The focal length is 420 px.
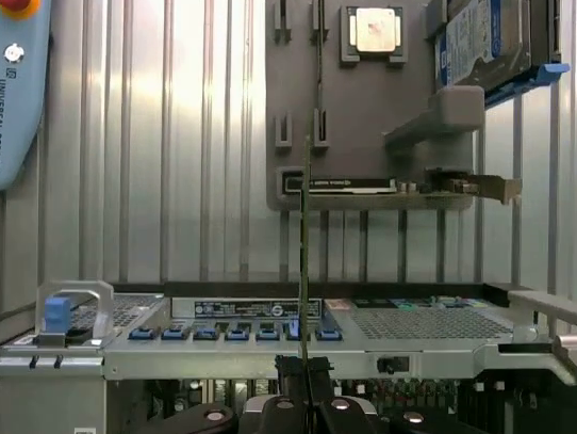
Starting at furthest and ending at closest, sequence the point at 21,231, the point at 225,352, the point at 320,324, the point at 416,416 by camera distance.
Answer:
1. the point at 21,231
2. the point at 320,324
3. the point at 225,352
4. the point at 416,416

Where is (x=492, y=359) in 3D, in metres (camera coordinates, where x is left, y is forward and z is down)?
(-0.133, 0.274, 0.093)

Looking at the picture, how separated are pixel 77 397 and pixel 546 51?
1.203 ft

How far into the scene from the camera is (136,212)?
1.346 ft

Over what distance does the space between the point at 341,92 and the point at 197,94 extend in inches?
5.60

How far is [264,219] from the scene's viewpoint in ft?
1.373

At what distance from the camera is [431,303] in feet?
1.291

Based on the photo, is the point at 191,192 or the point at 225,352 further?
the point at 191,192

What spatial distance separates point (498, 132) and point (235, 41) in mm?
285

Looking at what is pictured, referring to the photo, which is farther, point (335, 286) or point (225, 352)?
point (335, 286)

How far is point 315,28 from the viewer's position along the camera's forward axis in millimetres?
391

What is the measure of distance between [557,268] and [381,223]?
19.2 centimetres

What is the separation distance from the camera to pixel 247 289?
0.403 meters

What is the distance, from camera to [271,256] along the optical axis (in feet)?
1.377

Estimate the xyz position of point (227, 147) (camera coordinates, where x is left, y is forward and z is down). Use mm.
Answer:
(61, 415, -69)

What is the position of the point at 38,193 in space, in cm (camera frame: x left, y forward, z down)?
(24.5, 40.5, -2.3)

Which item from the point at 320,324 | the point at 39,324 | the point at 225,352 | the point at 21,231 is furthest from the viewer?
the point at 21,231

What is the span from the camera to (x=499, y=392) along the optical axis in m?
0.412

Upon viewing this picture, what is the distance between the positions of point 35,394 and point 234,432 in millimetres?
208

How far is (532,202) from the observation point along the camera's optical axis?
43.6cm

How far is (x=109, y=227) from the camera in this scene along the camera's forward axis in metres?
0.409

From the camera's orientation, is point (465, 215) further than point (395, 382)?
Yes

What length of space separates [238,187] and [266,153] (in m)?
0.043
